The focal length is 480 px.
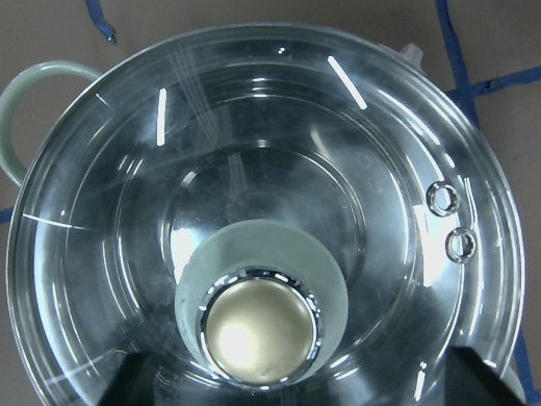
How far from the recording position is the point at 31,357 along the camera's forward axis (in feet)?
0.742

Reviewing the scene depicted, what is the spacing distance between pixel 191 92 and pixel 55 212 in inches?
3.57

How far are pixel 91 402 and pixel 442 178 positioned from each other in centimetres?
20.6

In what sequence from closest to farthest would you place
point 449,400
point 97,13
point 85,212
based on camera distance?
point 449,400
point 85,212
point 97,13

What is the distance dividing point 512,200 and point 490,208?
10mm

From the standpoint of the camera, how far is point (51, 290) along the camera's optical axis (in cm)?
23.7

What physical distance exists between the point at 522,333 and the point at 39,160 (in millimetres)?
353

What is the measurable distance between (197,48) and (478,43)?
0.222m

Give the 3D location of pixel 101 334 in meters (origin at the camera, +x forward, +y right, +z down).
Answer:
(0.256, -0.090, 0.070)

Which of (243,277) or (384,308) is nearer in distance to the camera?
(243,277)

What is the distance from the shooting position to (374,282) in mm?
297

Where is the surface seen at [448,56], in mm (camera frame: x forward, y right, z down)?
(343, 128, -105)

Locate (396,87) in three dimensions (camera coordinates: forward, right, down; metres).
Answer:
(0.229, 0.061, -0.055)

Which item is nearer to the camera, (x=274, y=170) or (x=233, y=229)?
(x=233, y=229)

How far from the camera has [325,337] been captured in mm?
188

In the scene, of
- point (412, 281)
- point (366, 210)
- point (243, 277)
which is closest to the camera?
point (243, 277)

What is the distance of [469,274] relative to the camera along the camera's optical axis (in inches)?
9.56

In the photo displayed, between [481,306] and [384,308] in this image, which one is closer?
[481,306]

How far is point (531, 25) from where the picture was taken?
34.0 cm

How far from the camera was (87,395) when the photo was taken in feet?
0.779

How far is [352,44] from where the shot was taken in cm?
22.0

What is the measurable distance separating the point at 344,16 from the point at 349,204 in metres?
0.139

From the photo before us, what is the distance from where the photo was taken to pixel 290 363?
17.3 centimetres
